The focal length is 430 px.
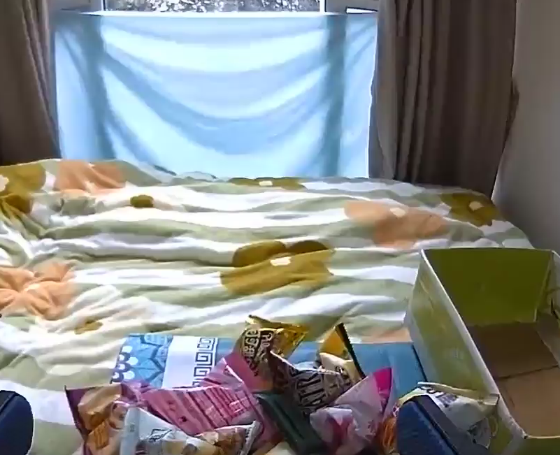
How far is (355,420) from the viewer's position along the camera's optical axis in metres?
0.386

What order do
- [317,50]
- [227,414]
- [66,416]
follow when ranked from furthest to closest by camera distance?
[317,50] > [66,416] > [227,414]

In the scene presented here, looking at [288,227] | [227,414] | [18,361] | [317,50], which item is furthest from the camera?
[317,50]

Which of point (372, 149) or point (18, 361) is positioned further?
point (372, 149)

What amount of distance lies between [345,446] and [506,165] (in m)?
1.537

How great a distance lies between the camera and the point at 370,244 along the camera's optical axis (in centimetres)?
114.1

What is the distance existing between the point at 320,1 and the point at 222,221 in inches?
38.94

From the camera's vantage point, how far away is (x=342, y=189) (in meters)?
1.453

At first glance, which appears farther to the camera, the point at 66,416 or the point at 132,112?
the point at 132,112

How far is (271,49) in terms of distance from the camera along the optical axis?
5.102 ft

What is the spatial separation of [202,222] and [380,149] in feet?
2.723

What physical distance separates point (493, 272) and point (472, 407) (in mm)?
286

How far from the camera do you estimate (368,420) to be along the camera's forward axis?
15.19 inches

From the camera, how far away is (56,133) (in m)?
1.482

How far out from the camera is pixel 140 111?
1598mm

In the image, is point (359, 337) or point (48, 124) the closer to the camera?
point (359, 337)

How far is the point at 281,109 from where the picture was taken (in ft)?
5.446

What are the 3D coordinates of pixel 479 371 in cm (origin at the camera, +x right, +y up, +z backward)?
(19.8, -13.2, -37.0)

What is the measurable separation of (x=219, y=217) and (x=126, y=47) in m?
0.830

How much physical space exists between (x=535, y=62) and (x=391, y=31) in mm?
552

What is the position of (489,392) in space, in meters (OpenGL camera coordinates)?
(0.199, -0.144, -0.345)

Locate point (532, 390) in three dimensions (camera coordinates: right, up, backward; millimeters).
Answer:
(353, -206, -485)

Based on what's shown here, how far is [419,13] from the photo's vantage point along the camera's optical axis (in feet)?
4.361
